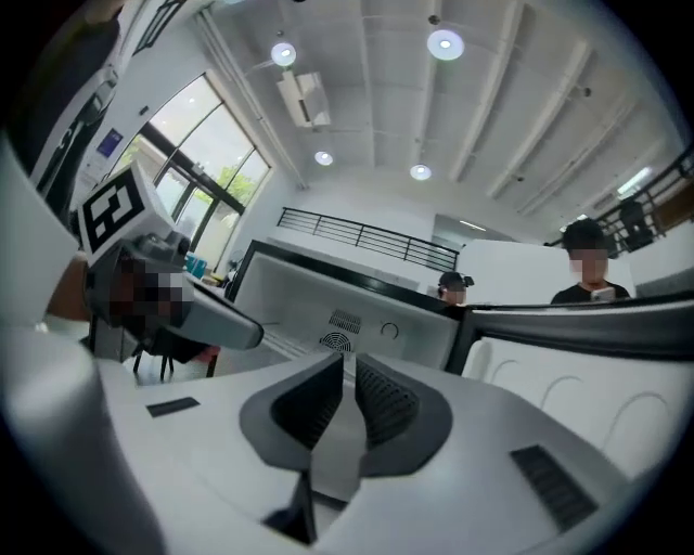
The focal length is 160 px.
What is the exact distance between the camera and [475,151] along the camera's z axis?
3.127m

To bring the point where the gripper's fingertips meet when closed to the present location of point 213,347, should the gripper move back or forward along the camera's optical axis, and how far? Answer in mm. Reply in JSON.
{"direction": "forward", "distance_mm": 22}

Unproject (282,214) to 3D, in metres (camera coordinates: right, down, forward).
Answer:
(-2.383, -2.240, 5.608)

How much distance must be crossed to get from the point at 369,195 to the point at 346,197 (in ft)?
2.518

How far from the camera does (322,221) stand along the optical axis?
5249 mm

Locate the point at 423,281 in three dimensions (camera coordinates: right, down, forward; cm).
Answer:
(210.1, 18.3, 425.9)

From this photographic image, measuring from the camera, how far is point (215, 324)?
0.332 ft

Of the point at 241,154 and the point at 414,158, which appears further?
the point at 414,158

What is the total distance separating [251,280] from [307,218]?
5.591 meters

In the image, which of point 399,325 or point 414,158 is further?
point 414,158

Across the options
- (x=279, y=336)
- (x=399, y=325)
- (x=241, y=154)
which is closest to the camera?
(x=279, y=336)

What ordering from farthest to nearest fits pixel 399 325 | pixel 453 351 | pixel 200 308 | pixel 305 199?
pixel 305 199
pixel 399 325
pixel 453 351
pixel 200 308

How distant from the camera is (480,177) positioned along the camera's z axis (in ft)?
12.343

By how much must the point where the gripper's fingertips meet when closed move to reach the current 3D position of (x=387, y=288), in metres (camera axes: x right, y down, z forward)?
(0.068, -0.032, 0.133)

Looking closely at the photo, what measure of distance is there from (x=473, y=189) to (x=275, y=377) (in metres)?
6.713

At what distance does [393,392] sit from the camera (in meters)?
0.065

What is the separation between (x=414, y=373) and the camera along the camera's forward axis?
6.9 centimetres

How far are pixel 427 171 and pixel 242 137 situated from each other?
203.90 inches

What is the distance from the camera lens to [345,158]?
5.041 metres

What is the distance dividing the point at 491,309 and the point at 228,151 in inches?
220.07

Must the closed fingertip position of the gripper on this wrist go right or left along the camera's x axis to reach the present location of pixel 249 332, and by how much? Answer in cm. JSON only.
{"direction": "left", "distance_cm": 7.6}

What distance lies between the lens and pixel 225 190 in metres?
3.505

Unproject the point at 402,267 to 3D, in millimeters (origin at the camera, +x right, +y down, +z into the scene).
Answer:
(1571, -211, 4468)

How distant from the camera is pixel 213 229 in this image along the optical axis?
3549 millimetres

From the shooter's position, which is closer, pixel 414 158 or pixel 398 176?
pixel 414 158

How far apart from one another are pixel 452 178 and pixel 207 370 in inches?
254.92

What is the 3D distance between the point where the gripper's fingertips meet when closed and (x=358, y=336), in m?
0.338
